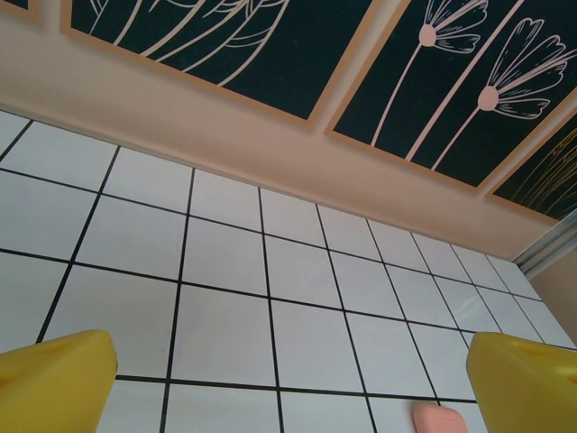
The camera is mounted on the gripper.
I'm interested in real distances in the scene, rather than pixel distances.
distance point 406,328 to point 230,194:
0.296 meters
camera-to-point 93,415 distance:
0.082 meters
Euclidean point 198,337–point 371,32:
0.407 meters
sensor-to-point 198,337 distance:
0.329 meters
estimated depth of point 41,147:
0.408 meters
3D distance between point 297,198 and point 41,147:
0.362 meters
